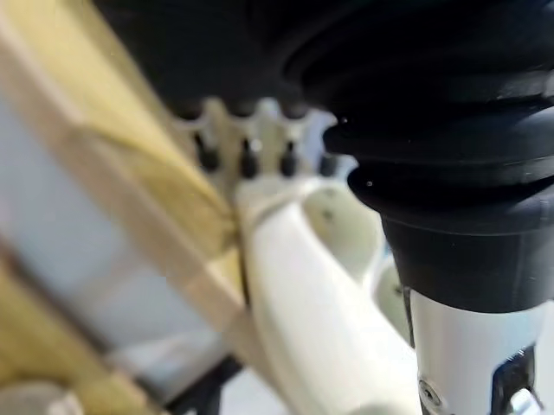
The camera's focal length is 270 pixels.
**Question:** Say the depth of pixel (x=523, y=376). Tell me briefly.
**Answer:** The camera is 80mm from pixel (x=523, y=376).

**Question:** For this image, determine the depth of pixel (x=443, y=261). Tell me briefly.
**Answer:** Around 71mm.

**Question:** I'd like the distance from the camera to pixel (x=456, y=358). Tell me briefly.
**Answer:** Depth: 83mm.

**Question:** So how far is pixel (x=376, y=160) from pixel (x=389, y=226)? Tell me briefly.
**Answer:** Best guess: 21mm.

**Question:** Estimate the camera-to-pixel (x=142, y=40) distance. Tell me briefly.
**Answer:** Looks like 73mm.

